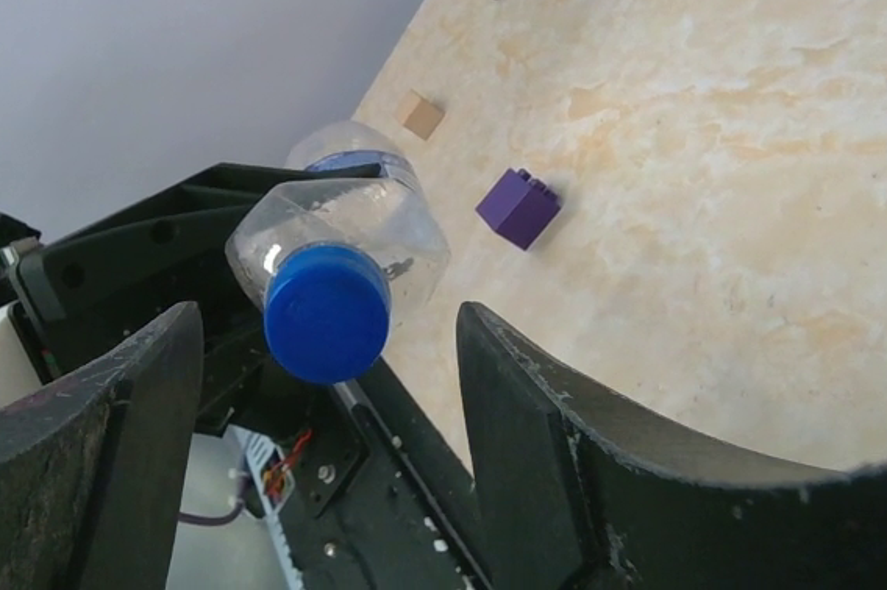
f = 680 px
Operator: For a loop over y counting up from 0 in top-left-origin pixel coordinates, which is reached first, the blue cap located at (327, 295) or the purple cube located at (520, 205)?
Robot: the purple cube
Operator: Taking horizontal pixel position as a number rising toward the right, does the blue cap located at (327, 295) score lower than the purple cube located at (520, 205)?
Robot: yes
Operator: A rope from the camera is just long enough to reach the purple cube located at (520, 205). Would it reach the blue cap located at (327, 295) too?
Robot: yes
Operator: Suppose each object is pasted where the other one was. Is the purple cube located at (520, 205) now to the right or left of the blue cap located at (327, 295)?
Robot: left
Operator: Someone says the blue cap located at (327, 295) is nearer to the camera than the purple cube located at (520, 205). Are they right?
Robot: yes
